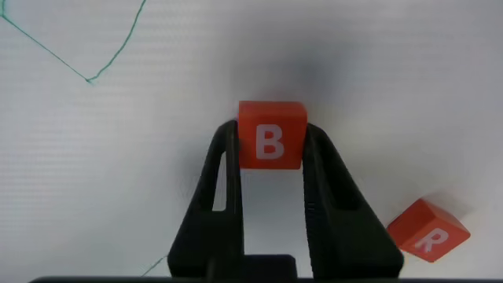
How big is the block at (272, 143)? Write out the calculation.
Physical size ≈ 3.1 cm
Opposite edges: (272, 101), (272, 168)
Size in pixels = 168 - 101 = 67 px
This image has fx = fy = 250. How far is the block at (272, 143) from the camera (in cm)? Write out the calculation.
Distance from the camera = focal length * physical size / size in pixels = 250 * 3.1 / 67 = 11.6 cm
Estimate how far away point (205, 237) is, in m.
0.072
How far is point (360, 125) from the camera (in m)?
0.128
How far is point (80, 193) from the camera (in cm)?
14.8
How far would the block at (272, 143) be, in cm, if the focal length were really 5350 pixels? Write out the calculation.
Distance from the camera = focal length * physical size / size in pixels = 5350 * 3.1 / 67 = 247.5 cm
